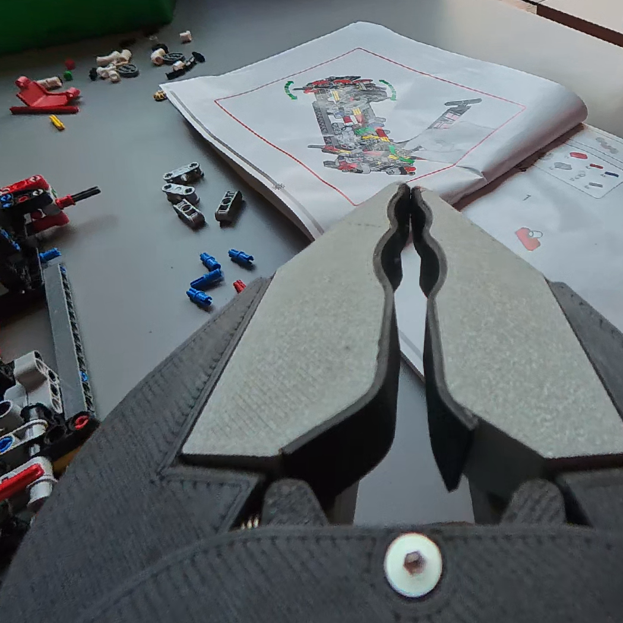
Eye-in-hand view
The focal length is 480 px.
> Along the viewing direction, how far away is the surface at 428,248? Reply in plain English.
The surface at 428,248 sits about 0.103 m away.
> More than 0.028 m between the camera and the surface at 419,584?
yes
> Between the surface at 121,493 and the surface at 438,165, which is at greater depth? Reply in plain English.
the surface at 438,165
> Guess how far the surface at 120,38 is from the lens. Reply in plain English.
Roughly 0.517 m.
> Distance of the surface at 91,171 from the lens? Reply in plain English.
Its depth is about 0.358 m.
